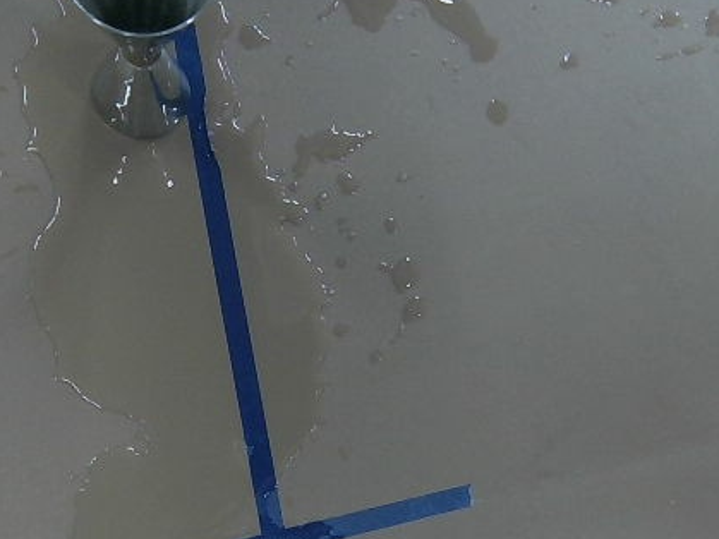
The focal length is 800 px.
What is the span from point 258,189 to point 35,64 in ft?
0.353

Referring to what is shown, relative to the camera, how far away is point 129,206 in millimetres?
342

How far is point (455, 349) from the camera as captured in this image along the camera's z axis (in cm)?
37.3

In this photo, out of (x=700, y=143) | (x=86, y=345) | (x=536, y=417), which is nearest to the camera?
(x=86, y=345)

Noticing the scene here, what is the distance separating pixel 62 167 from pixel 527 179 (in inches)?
8.47

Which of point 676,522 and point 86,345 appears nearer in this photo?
point 86,345

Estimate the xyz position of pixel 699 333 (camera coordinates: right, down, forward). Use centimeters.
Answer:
(17.1, 3.3, 40.8)

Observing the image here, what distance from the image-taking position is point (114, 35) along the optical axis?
0.791 ft

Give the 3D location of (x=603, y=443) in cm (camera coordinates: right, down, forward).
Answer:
(11.7, 8.4, 38.7)

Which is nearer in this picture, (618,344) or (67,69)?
(67,69)

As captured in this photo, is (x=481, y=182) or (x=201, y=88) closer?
(x=201, y=88)

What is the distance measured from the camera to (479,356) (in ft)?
1.233

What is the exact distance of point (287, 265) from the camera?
14.05 inches

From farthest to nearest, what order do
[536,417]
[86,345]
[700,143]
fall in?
[700,143] > [536,417] > [86,345]

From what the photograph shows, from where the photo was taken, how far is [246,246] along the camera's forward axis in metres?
0.353

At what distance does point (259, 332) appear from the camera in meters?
0.350

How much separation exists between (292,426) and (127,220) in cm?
11.5

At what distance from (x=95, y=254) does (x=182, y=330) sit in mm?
49

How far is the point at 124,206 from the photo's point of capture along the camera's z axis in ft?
1.119

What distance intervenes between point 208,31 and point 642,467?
0.953 feet

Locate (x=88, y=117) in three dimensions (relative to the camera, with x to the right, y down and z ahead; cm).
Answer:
(-11.6, -6.5, 34.2)

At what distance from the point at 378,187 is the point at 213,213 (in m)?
0.077

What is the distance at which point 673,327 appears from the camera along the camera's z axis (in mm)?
405
